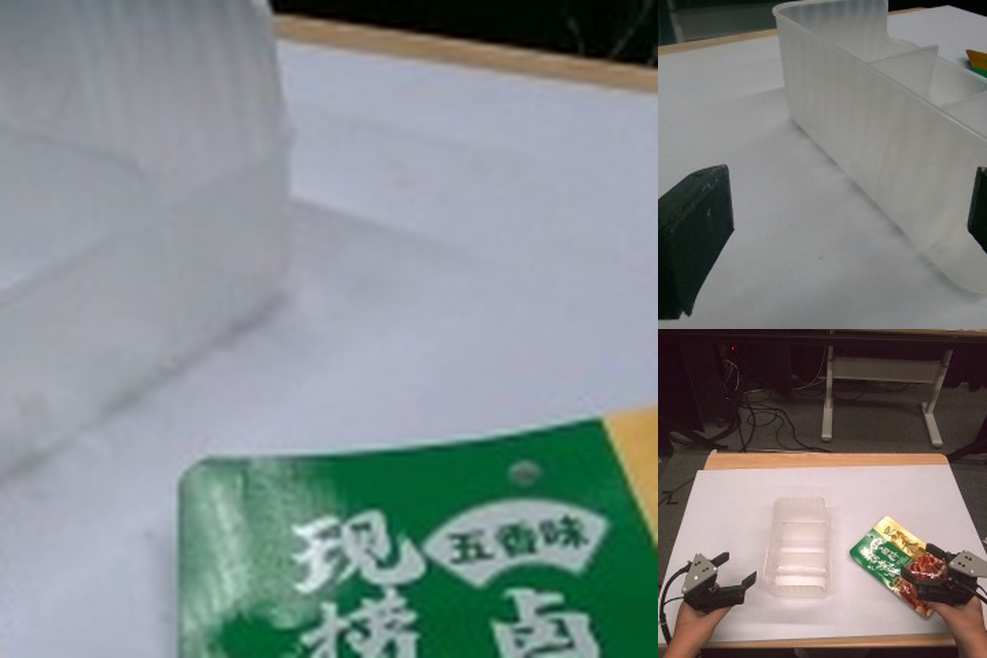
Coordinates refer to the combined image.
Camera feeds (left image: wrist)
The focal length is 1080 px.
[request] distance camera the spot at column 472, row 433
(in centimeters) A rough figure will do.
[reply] Roughly 28 cm.
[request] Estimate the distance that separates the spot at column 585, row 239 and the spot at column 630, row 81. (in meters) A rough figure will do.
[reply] Approximately 0.19 m.
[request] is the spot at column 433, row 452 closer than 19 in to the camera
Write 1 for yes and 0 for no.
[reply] 1
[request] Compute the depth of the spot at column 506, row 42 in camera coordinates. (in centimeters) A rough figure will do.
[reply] Approximately 166 cm.
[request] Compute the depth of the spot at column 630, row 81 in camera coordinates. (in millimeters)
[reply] About 526 mm from the camera.
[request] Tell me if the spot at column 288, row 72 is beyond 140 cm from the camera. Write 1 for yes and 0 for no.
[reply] 0
